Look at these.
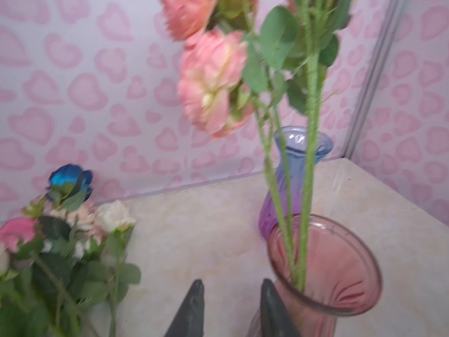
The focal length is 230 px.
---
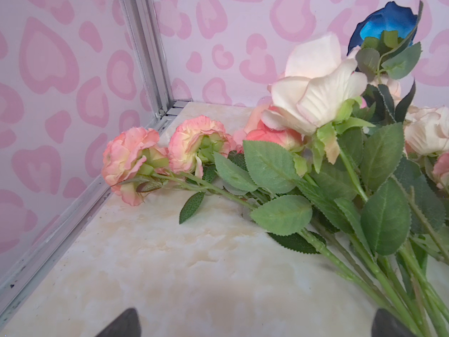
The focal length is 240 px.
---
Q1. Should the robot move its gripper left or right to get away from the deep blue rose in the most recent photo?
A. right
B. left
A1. B.

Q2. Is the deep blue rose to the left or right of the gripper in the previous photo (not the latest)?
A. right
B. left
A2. B.

